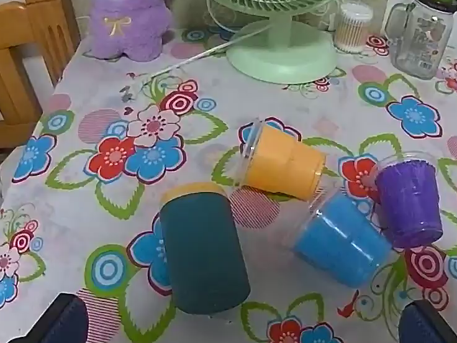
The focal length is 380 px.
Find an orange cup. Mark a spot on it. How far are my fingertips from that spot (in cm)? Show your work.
Where the fingertips would meet: pixel (240, 286), depth ≈ 13.1 cm
Orange cup: pixel (282, 162), depth ≈ 36.7 cm
Forward = object depth − fingertip depth = 36.7 − 13.1 = 23.6 cm
Right of the fingertips ≈ 4.0 cm
Down from the fingertips ≈ -5.8 cm
Total distance = √(forward² + right² + down²) = √(23.6² + 4.0² + (-5.8)²) = 24.6 cm
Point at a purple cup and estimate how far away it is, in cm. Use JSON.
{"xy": [409, 199], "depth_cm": 34.0}
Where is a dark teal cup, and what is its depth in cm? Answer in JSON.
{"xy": [204, 249], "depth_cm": 31.1}
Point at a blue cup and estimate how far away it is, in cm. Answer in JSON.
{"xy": [341, 240], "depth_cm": 31.3}
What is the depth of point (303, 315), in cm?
32.7
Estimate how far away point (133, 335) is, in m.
0.312
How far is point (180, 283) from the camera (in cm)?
30.0
